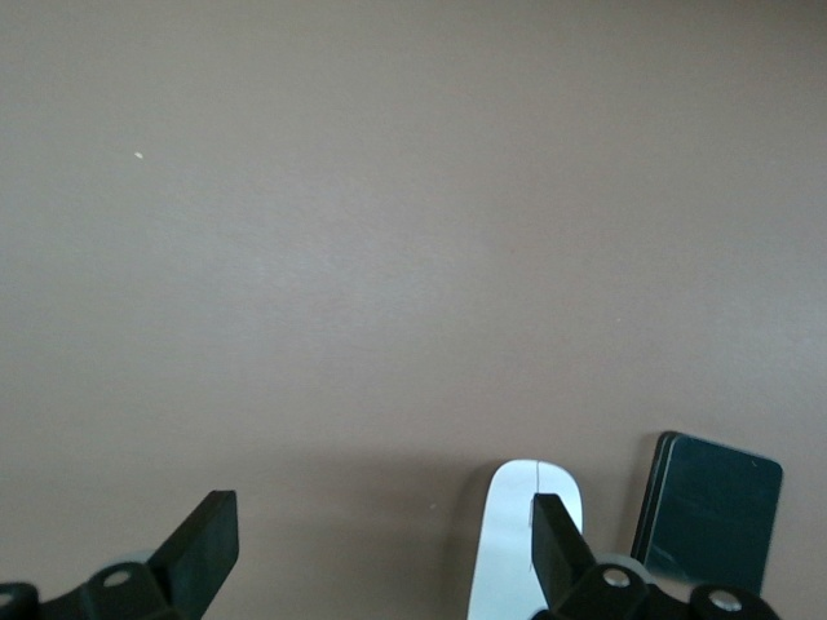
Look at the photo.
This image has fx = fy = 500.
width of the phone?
About 80 millimetres
